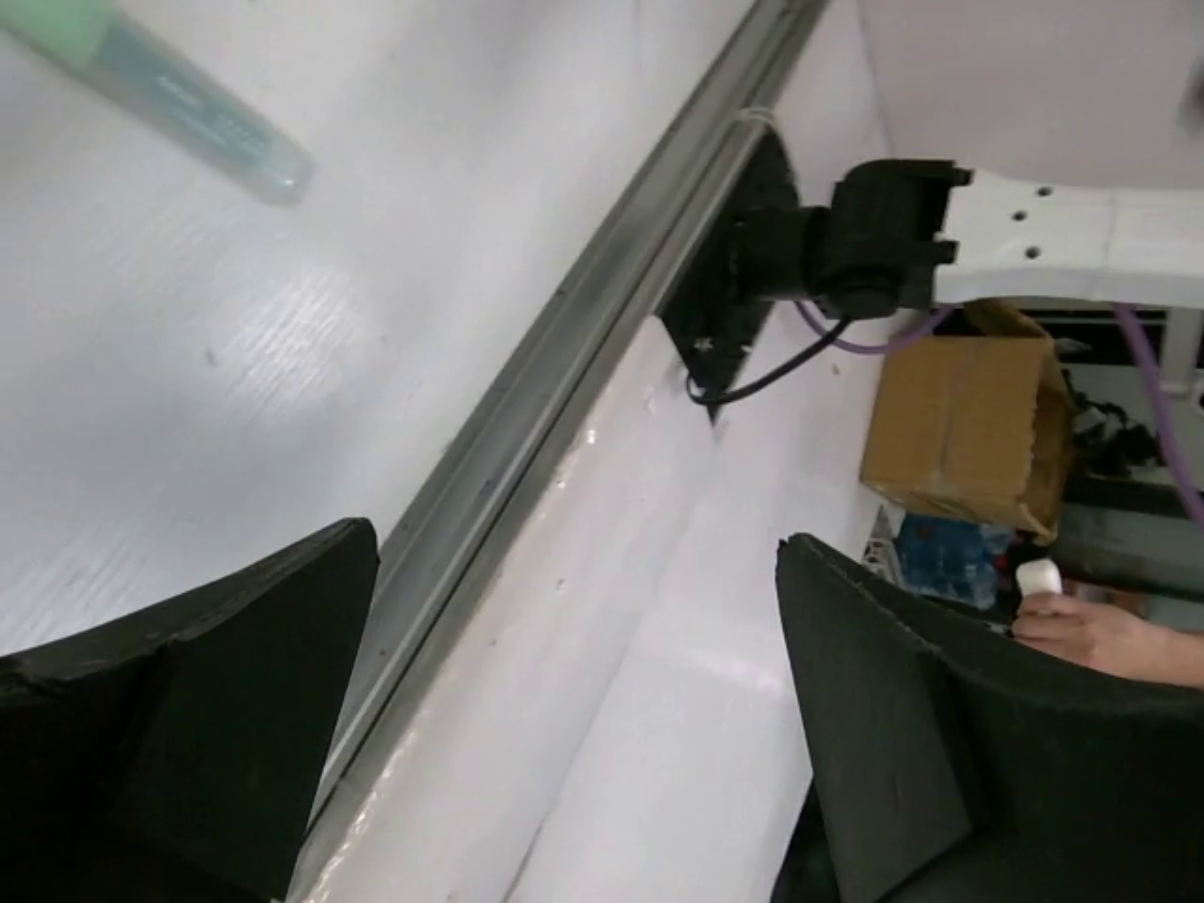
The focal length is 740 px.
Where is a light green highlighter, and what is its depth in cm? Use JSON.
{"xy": [85, 36], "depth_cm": 20.9}
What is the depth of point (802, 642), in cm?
12.9
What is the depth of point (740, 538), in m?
0.607
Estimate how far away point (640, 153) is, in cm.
43.9
